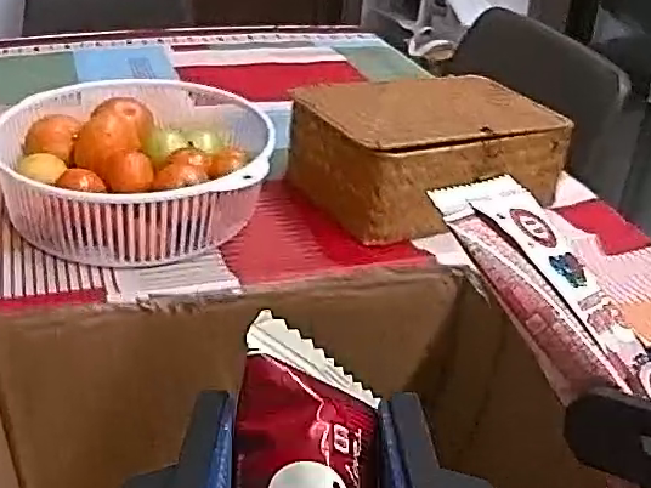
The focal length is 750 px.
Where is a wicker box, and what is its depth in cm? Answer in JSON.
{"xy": [372, 148], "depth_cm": 60.7}
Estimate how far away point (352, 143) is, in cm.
62.3
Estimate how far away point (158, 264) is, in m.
0.592
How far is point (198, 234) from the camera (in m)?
0.594
